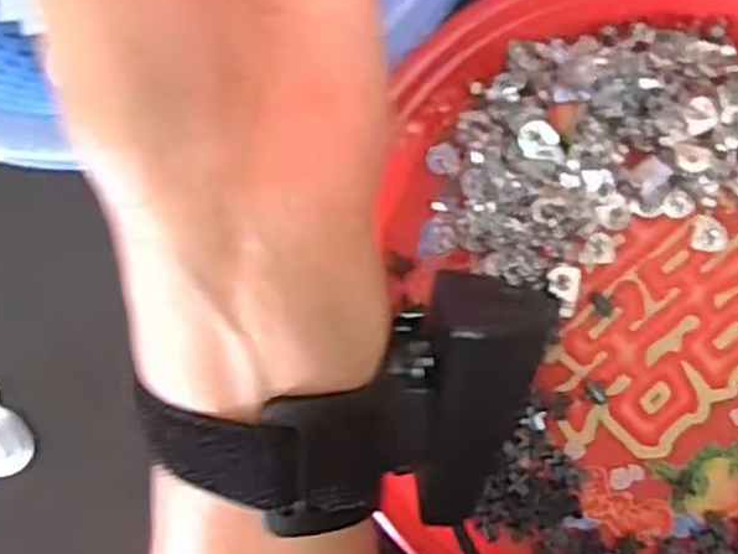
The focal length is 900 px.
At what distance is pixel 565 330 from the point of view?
33.5cm

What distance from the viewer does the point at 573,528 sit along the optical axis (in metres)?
0.323

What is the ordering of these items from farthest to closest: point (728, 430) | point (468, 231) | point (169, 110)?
point (468, 231), point (728, 430), point (169, 110)

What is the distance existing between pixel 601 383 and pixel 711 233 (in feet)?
0.226

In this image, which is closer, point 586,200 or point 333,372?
point 333,372

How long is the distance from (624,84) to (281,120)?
188 millimetres

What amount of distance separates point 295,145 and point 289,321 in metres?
0.037

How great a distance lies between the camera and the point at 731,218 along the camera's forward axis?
0.326 m

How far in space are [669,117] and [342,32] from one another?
16.7 centimetres

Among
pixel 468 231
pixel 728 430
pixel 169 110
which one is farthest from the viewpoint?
pixel 468 231

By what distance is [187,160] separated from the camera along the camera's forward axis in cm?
19.1

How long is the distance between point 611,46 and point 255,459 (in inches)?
8.73

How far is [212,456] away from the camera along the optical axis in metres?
0.212

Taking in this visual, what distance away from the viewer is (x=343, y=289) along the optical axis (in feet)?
0.673

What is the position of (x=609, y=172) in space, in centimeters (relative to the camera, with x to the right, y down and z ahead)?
(9.0, -3.9, 33.7)

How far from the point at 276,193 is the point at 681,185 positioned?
0.193 m

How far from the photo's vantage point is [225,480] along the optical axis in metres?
0.213

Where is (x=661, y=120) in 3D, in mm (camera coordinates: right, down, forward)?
(108, -58, 332)

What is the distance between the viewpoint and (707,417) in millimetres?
317

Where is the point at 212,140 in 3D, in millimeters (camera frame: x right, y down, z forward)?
(-30, -26, 190)

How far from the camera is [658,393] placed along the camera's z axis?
1.059 feet

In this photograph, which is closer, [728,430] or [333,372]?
[333,372]

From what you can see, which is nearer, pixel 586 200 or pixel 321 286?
pixel 321 286
